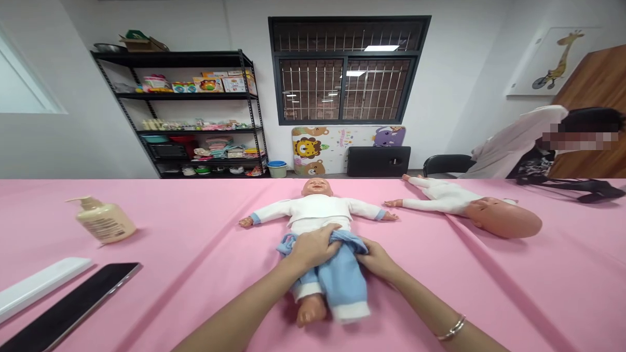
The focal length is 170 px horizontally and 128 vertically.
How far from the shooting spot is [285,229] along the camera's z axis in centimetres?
49.9

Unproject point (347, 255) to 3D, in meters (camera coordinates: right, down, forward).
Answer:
(0.066, 0.203, 0.325)

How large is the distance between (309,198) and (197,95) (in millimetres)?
2314

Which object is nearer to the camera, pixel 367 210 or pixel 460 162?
pixel 367 210

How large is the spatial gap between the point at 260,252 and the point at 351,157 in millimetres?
2230

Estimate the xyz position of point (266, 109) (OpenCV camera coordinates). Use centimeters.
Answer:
(-59.9, -114.4, 209.5)

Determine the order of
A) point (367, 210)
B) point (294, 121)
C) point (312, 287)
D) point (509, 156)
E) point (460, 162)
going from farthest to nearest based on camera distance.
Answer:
1. point (294, 121)
2. point (460, 162)
3. point (509, 156)
4. point (367, 210)
5. point (312, 287)

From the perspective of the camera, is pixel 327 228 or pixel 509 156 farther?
pixel 509 156

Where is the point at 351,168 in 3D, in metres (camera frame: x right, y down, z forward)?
(0.584, -0.144, 2.558)

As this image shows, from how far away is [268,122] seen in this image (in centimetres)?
217.5

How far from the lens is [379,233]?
0.482 metres

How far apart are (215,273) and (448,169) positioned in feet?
5.106

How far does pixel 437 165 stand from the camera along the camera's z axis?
1.276 m

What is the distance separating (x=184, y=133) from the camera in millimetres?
2095

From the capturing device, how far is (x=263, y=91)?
2.056m

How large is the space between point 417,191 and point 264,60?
7.850 feet

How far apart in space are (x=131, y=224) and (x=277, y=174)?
1.864m

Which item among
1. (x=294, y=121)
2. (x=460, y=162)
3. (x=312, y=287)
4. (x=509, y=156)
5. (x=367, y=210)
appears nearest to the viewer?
(x=312, y=287)

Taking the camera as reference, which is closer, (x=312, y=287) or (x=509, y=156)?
(x=312, y=287)

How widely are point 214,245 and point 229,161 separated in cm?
221.8

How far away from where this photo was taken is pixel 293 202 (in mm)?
540

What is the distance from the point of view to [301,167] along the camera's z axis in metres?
2.372

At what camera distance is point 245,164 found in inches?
91.63
